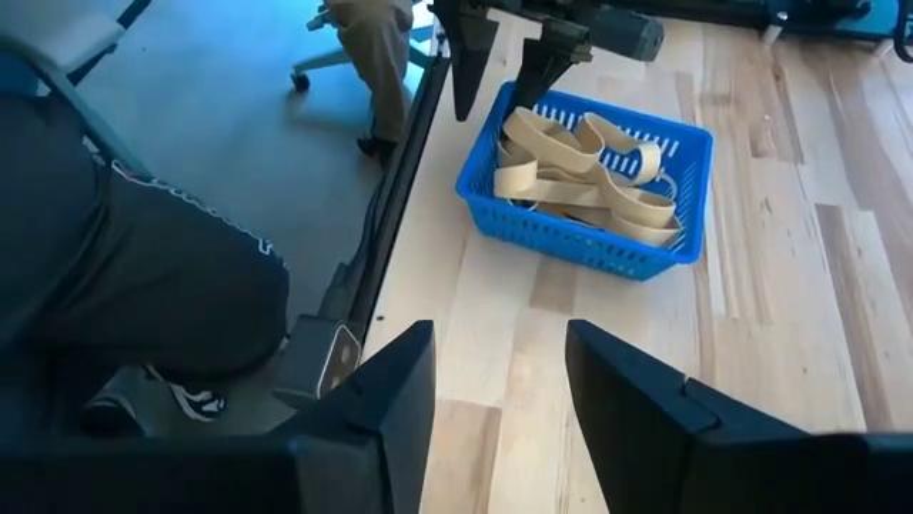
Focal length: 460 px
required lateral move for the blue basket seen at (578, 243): right
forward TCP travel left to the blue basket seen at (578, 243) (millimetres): 187
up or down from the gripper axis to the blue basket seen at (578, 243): down
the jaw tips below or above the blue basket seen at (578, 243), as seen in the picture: below
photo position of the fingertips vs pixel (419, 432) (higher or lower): higher
